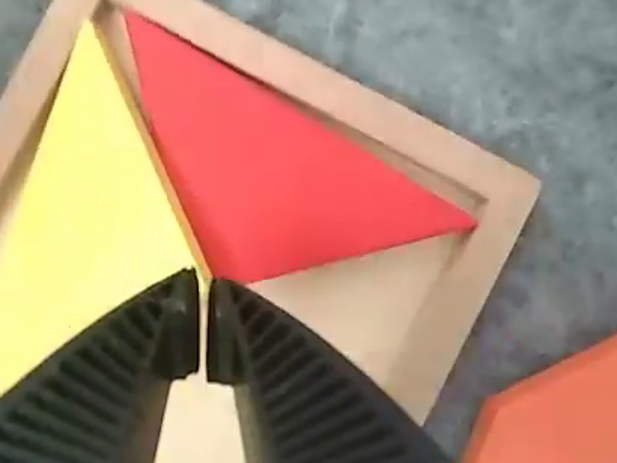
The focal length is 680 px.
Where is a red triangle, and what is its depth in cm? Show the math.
Position in the image: (280, 194)
Endpoints: (209, 266), (305, 112)
Size in the image = √((305 - 209)² + (266 - 112)²) = 181 px
Real size ≈ 4.3 cm
Depth = focal length × real size / size in the image = 680 × 4.3 / 181 = 16.2 cm
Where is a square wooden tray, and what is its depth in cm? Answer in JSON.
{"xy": [398, 310], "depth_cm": 16.7}
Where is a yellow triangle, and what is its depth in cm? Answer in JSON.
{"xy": [97, 232], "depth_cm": 16.2}
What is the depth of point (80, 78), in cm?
16.3
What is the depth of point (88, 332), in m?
0.107
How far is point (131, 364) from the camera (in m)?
0.102
